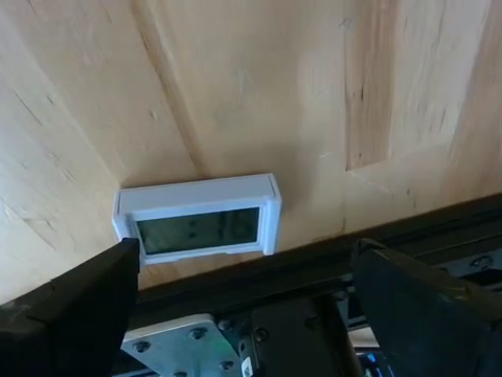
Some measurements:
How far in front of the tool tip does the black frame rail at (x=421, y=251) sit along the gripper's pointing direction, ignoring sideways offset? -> About 43 millimeters.
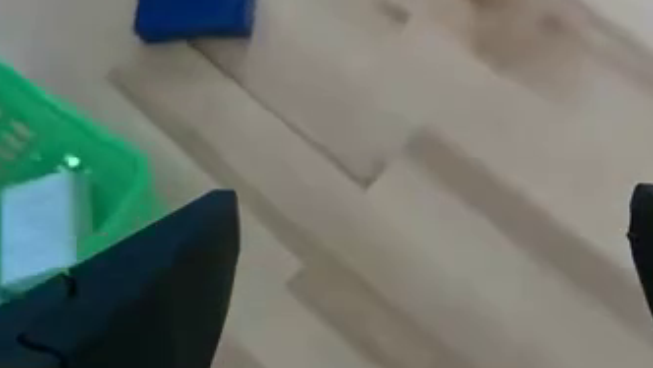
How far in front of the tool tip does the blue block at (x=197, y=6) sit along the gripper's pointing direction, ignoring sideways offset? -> About 241 millimeters.
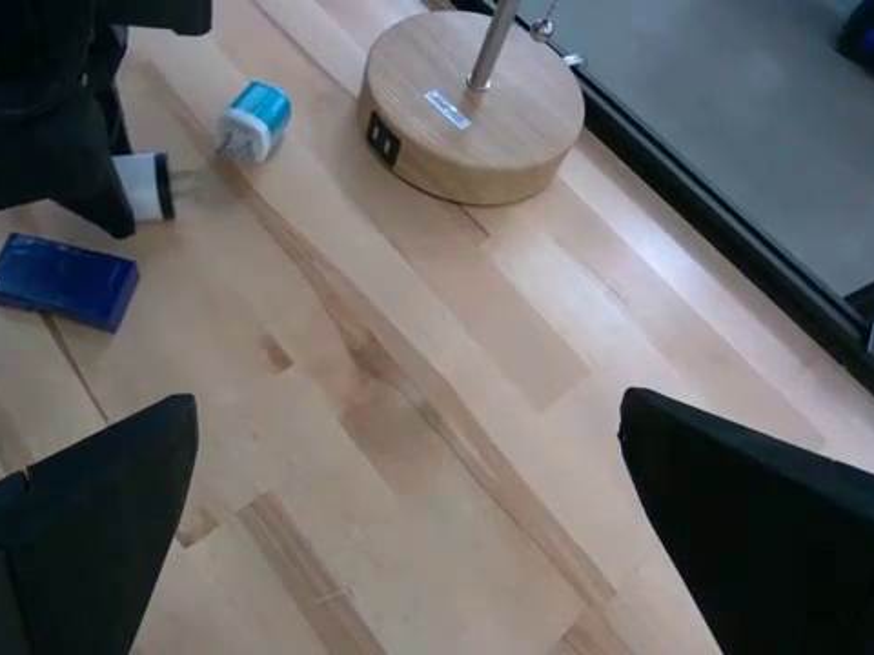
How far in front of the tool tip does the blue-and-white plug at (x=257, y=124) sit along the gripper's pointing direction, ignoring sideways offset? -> About 249 millimeters.
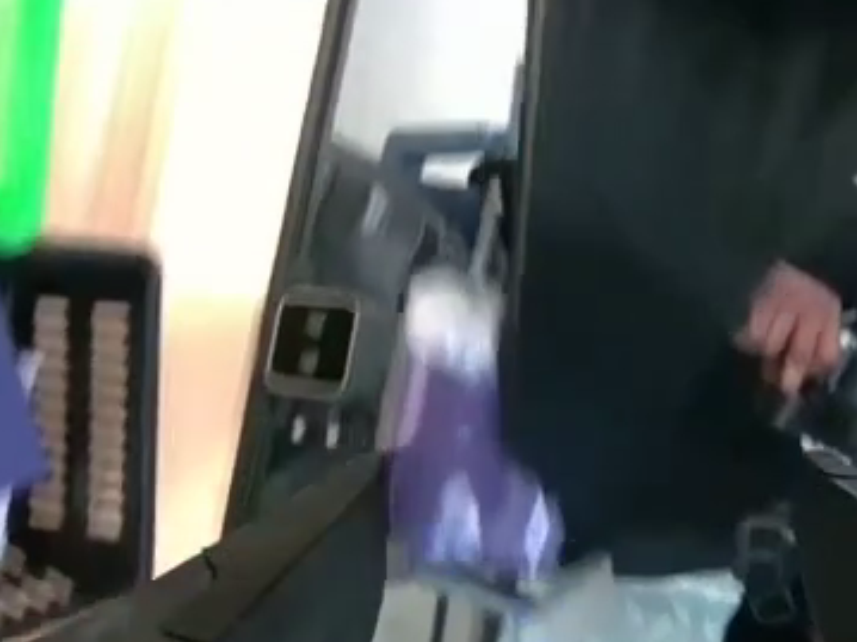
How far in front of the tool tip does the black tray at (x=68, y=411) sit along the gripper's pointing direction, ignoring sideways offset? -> About 130 millimeters.
